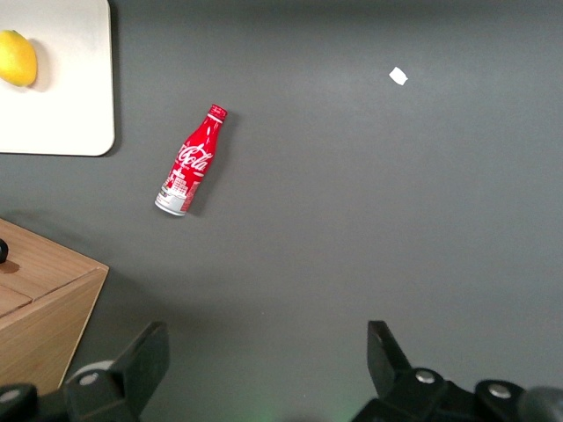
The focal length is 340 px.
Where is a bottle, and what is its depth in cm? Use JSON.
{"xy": [192, 162], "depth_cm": 53.3}
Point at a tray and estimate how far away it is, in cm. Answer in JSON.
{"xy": [66, 97], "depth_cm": 56.2}
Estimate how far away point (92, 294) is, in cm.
57.9
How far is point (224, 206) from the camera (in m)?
0.592
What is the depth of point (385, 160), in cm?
58.4
